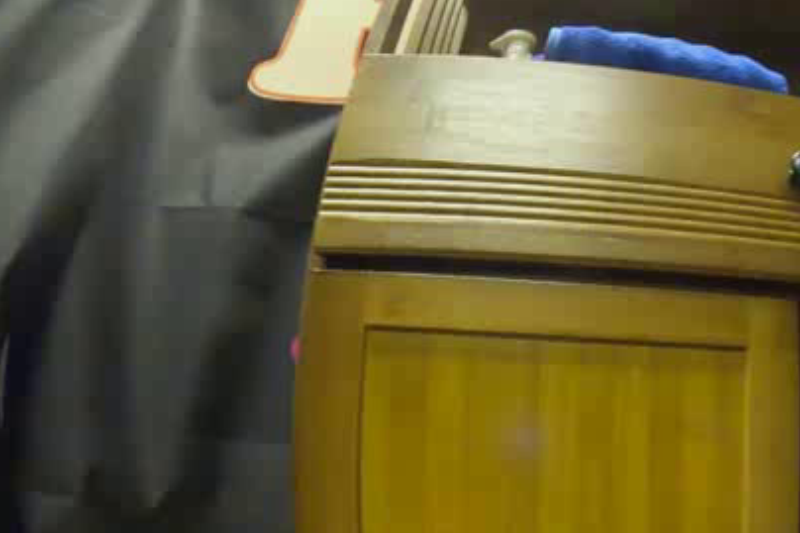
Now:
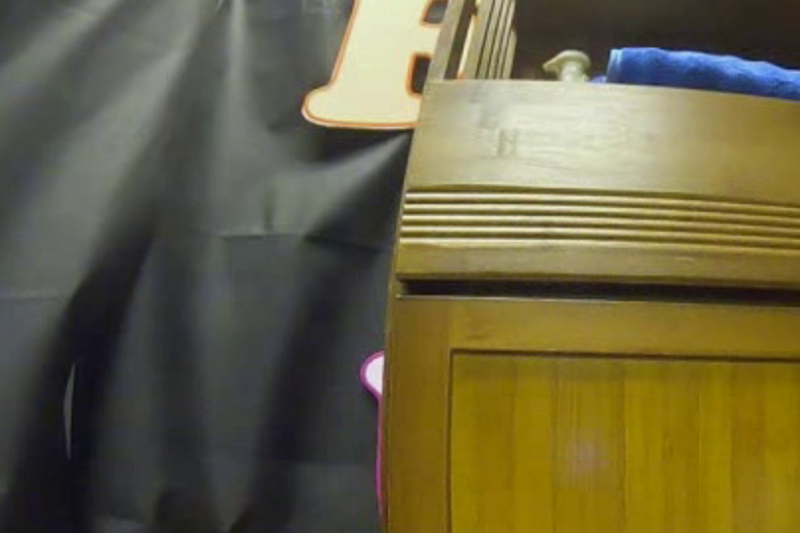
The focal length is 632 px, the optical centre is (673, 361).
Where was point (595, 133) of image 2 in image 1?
[526, 110]
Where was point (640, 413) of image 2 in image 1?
[556, 396]
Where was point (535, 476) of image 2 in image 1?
[447, 458]
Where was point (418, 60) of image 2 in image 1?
[364, 34]
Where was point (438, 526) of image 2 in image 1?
[349, 506]
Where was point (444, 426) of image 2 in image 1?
[356, 404]
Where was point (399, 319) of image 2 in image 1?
[315, 294]
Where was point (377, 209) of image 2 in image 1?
[311, 182]
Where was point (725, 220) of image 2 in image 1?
[653, 202]
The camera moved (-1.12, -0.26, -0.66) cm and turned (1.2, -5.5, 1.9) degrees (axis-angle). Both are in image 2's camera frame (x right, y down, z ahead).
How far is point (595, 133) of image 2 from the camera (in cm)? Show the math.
Same point in image 1: (526, 110)
Lens distortion: too large to triangulate
Estimated depth ~ 34.5 cm
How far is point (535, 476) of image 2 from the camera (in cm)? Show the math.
Same point in image 1: (447, 458)
Lens distortion: too large to triangulate
Estimated depth ~ 30.6 cm
